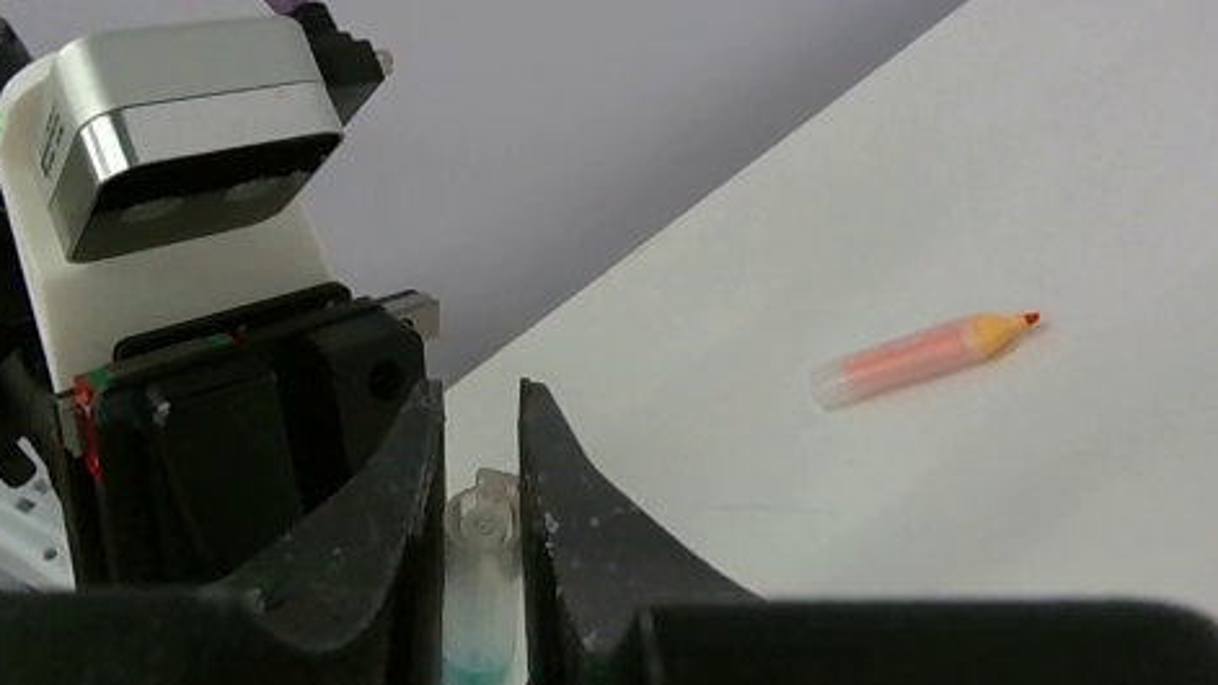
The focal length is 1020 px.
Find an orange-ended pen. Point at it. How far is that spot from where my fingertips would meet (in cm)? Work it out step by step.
Where the fingertips would meet: at (484, 412), depth ≈ 14.9 cm
Orange-ended pen: at (958, 345), depth ≈ 45.1 cm
Ahead = object depth - fingertip depth = 45.1 - 14.9 = 30.2 cm
Right of the fingertips ≈ 20.8 cm
Down from the fingertips ≈ 1.2 cm
Distance = sqrt(ahead^2 + right^2 + down^2) = sqrt(30.2^2 + 20.8^2 + 1.2^2) = 36.7 cm
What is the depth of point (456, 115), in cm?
71.0
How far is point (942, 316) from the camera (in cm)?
48.5
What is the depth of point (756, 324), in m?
0.565
